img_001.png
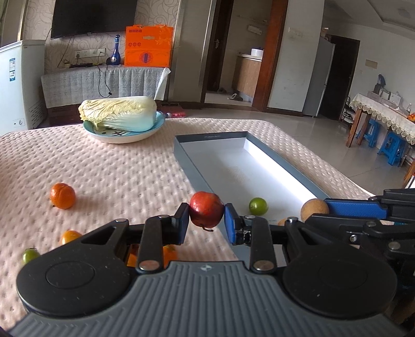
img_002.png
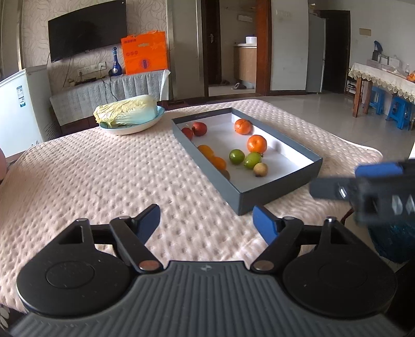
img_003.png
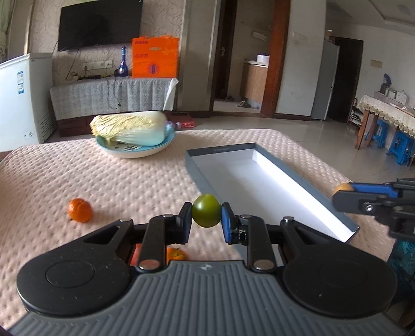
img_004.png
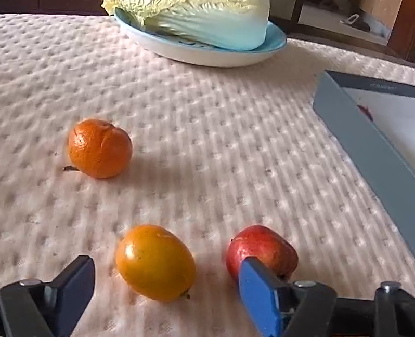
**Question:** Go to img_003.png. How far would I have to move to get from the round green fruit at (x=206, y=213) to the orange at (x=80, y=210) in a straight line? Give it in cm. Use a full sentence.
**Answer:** The Euclidean distance from the round green fruit at (x=206, y=213) to the orange at (x=80, y=210) measures 20.3 cm.

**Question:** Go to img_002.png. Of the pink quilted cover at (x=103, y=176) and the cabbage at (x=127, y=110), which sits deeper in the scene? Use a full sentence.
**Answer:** Checking the pink quilted cover at (x=103, y=176) against the cabbage at (x=127, y=110), the farther from the camera turns out to be the cabbage.

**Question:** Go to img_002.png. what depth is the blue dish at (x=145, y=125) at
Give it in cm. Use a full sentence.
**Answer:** The distance between the lens and the blue dish at (x=145, y=125) is 49.4 cm.

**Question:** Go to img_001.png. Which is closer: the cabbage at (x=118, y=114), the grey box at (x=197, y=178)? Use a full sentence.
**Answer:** Of the cabbage at (x=118, y=114) and the grey box at (x=197, y=178), the one in front from the camera's view is the grey box.

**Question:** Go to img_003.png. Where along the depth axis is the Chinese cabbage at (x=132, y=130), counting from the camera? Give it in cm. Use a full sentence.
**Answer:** The depth at the Chinese cabbage at (x=132, y=130) is 42.3 cm.

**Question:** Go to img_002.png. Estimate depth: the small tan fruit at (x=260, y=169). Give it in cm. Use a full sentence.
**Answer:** The estimated depth of the small tan fruit at (x=260, y=169) from the camera is 31.0 cm.

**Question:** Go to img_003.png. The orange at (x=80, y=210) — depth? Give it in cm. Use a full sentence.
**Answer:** From where the picture was taken, the orange at (x=80, y=210) is about 23.0 cm away.

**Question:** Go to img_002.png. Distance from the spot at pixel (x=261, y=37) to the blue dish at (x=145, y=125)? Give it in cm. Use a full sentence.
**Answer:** Going straight from the blue dish at (x=145, y=125) to the spot at pixel (x=261, y=37) covers 265.5 cm.

